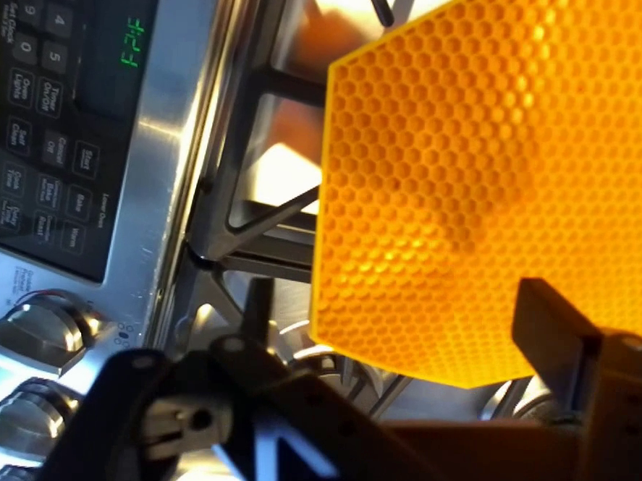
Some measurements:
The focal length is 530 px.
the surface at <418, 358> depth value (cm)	21.2
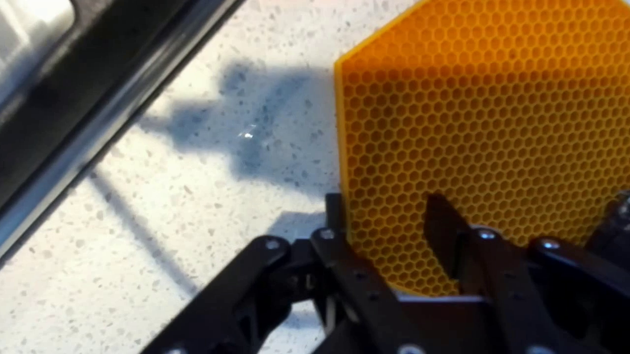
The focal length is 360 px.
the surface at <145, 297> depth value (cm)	16.6
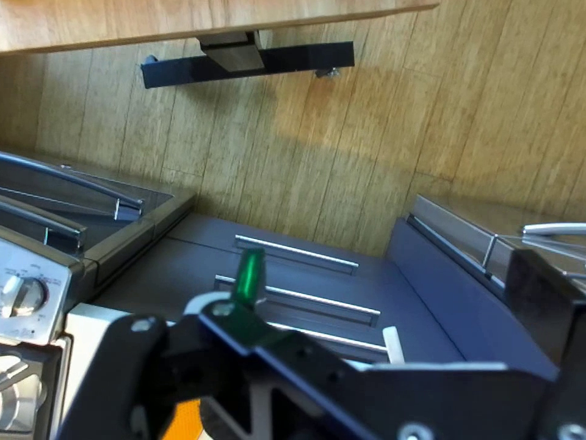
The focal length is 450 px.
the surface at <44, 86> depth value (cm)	143.6
